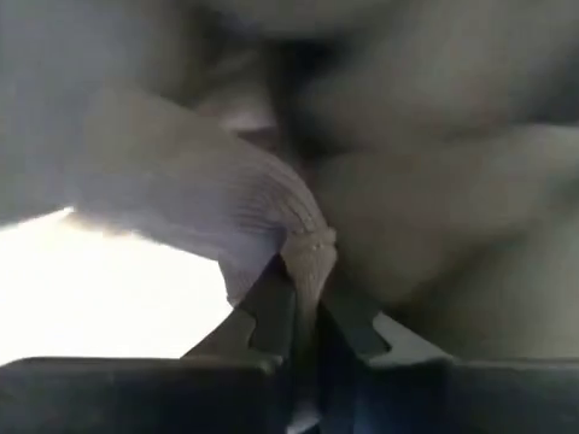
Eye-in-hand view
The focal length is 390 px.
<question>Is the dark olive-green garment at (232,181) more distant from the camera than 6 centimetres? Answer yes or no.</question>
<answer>yes</answer>
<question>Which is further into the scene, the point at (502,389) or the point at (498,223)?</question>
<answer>the point at (498,223)</answer>
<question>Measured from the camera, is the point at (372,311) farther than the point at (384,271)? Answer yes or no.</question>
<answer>no</answer>
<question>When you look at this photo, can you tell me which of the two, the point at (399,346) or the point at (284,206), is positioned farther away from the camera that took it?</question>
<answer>the point at (284,206)</answer>
